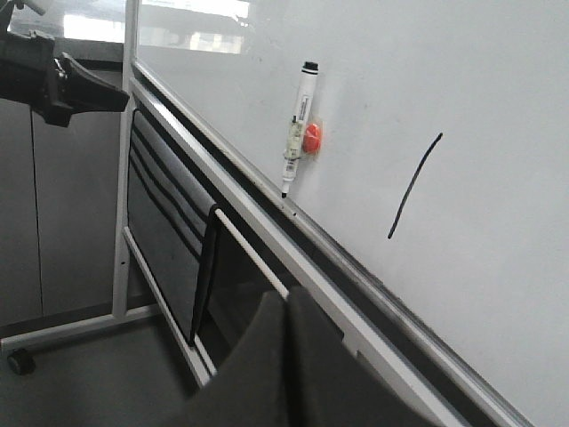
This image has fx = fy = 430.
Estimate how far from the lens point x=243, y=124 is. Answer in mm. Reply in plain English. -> From the lens, point x=243, y=124 is about 545 millimetres away.
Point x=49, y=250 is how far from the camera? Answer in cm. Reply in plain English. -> Point x=49, y=250 is at a depth of 109.0 centimetres.
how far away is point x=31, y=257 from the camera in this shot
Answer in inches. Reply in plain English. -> The camera is separated from point x=31, y=257 by 42.4 inches.
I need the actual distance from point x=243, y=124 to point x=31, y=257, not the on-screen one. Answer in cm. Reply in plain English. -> distance from point x=243, y=124 to point x=31, y=257 is roughly 81.5 centimetres
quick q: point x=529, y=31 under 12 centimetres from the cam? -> Nope.
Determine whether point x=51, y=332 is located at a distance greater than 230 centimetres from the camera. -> Nope.
